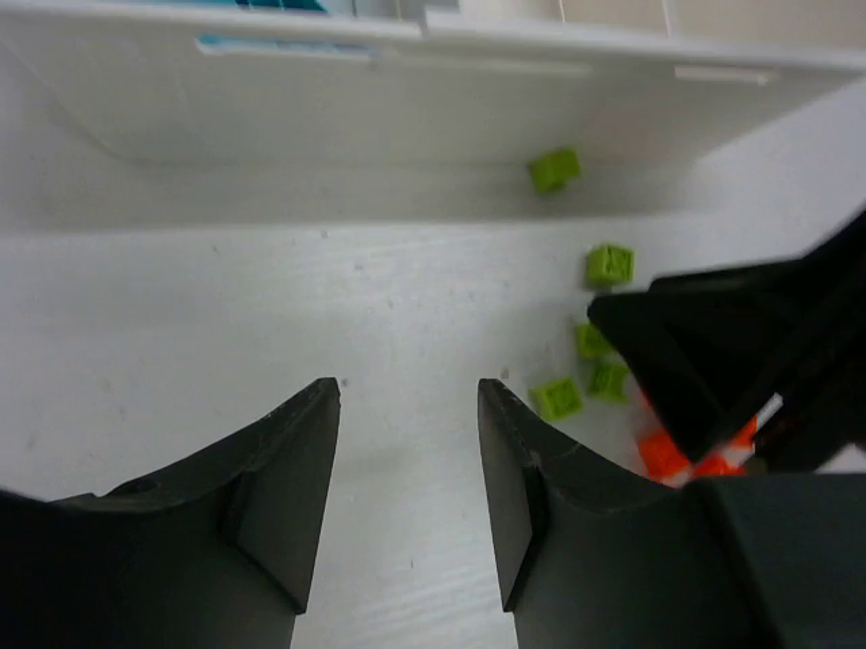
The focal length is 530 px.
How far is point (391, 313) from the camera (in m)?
0.224
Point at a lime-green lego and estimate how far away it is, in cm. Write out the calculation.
Position in the image: (558, 399)
Edges: (550, 382), (563, 418)
Span in pixels = √((563 − 550)² + (418 − 382)²) = 38 px
Real span ≈ 1.6 cm
Distance = focal length × real span / span in pixels = 530 × 1.6 / 38 = 22.3 cm
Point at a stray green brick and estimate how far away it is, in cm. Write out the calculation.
Position in the image: (609, 262)
Edges: (587, 264), (633, 264)
Span in pixels = 633 − 587 = 46 px
Real span ≈ 2.1 cm
Distance = focal length × real span / span in pixels = 530 × 2.1 / 46 = 24.2 cm
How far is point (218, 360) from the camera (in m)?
0.202
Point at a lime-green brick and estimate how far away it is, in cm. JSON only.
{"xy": [593, 345], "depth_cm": 24.4}
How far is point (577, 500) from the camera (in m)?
0.062
